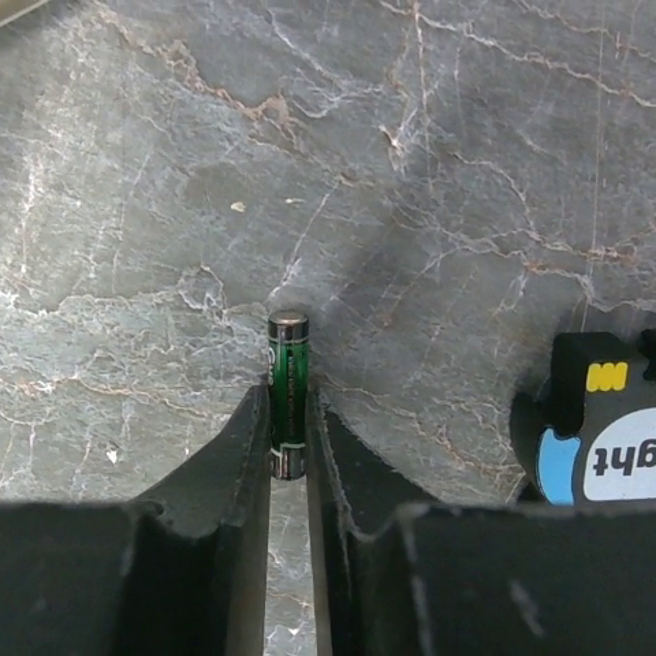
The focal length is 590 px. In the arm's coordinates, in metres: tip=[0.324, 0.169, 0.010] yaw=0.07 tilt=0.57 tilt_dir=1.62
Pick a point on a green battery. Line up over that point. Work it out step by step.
Green battery: pixel (287, 320)
Going straight down, the gripper lands at: (288, 391)
Error right in the image ≈ 0.000 m
Error up in the image ≈ 0.022 m
Image right, in the arm's axes = (cos(yaw), sin(yaw)) = (cos(0.07), sin(0.07)) = (0.998, 0.070)
Image up, in the arm's axes = (-sin(yaw), cos(yaw)) = (-0.070, 0.998)
Move = error right × image right + error up × image up = 0.000 × (0.998, 0.070) + 0.022 × (-0.070, 0.998) = (-0.002, 0.022) m
Goal = tip + move = (0.324, 0.169) + (-0.002, 0.022) = (0.322, 0.191) m
Length of the move = √((-0.002)² + 0.022²) = 0.022 m
Lined up before moving (within 0.02 m)? 0.022 ≥ 0.02, so no
